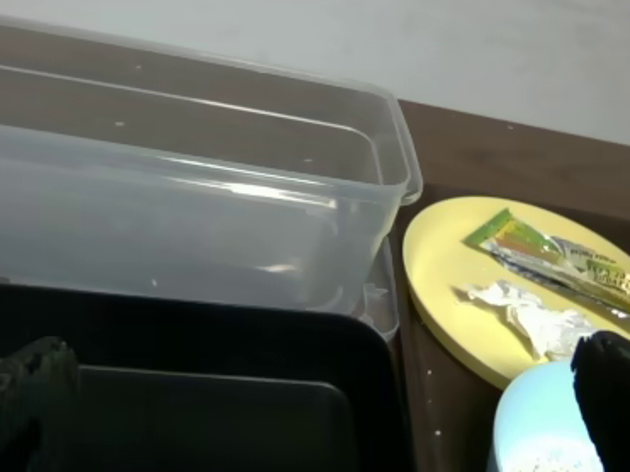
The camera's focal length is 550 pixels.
The forward distance from the fingertips along the tool axis to the yellow plate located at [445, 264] is 24.2 cm.
Measured sideways from the fingers, the position of the yellow plate is 8.4 cm right.
